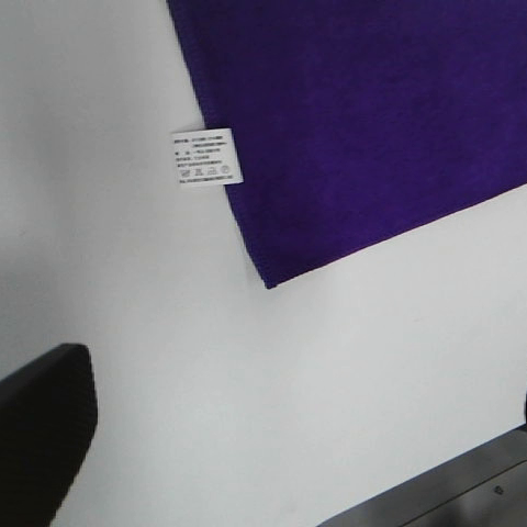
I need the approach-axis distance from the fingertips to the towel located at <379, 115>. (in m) 0.188 m
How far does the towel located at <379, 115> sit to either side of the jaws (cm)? right: 3.8 cm
